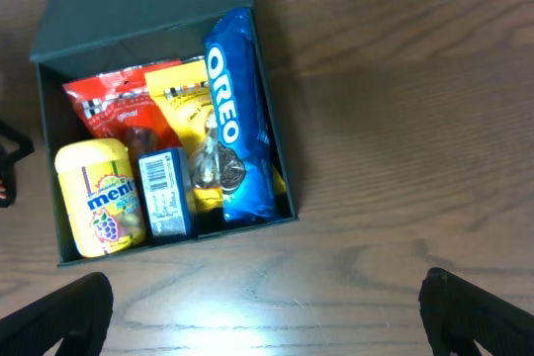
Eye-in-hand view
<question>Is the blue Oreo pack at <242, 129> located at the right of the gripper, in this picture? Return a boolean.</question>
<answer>false</answer>
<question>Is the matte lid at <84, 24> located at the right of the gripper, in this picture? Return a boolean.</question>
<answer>false</answer>
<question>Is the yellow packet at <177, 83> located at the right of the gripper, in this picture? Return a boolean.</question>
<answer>false</answer>
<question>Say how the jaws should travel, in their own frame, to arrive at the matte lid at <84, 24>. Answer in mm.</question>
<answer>left 158 mm, up 77 mm, forward 236 mm</answer>
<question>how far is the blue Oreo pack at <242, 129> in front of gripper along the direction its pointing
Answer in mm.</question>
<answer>168 mm</answer>
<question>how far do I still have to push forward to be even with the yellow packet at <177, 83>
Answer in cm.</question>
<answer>23.6 cm</answer>
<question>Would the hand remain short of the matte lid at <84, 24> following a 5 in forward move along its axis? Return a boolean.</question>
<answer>true</answer>
